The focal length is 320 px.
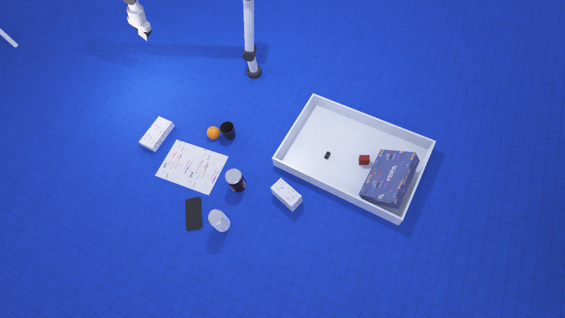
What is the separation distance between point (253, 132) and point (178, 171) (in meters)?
0.41

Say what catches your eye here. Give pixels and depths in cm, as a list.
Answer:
- block (364,159): 140.0 cm
- cup (227,129): 156.5 cm
- box (286,194): 133.8 cm

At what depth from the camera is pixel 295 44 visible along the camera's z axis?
5.953ft

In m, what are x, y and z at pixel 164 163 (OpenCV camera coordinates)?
(-0.573, 0.020, 1.546)

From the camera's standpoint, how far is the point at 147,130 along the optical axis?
1.64m

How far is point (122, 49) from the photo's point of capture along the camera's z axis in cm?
193.1

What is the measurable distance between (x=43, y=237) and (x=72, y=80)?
36.55 inches

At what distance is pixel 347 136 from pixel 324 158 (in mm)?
160

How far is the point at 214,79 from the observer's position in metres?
1.75

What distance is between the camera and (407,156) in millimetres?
1308

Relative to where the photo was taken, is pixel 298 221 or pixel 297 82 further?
pixel 297 82

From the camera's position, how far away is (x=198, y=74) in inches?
70.21

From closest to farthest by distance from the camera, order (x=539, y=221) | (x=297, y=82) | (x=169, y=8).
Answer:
1. (x=539, y=221)
2. (x=297, y=82)
3. (x=169, y=8)

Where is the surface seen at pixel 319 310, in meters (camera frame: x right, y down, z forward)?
(0.139, 0.570, 1.197)

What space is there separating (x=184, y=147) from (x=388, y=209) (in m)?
1.00

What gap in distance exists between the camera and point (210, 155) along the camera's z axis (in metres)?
1.54

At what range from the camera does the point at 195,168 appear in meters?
1.52

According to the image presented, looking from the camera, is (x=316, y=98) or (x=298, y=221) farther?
(x=316, y=98)
